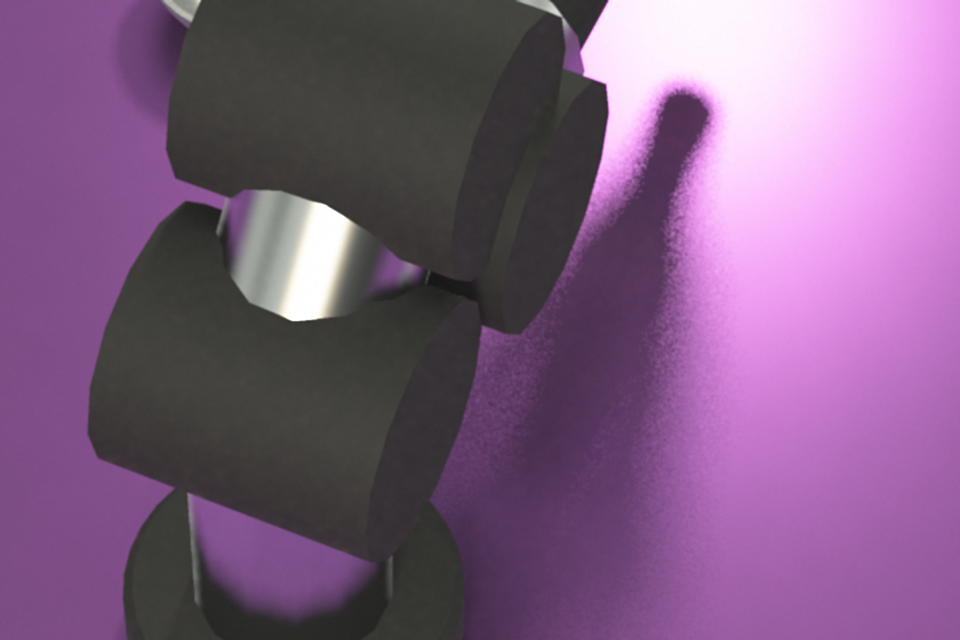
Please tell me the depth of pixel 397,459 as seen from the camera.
1.43 m
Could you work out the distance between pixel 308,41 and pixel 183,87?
0.05 m
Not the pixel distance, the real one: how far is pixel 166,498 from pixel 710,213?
0.30 m
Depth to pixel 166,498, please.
1.60 m
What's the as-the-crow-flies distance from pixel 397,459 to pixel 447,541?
0.16 m
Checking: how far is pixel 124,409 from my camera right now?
1.43 m
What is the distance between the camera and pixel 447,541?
1.58 m
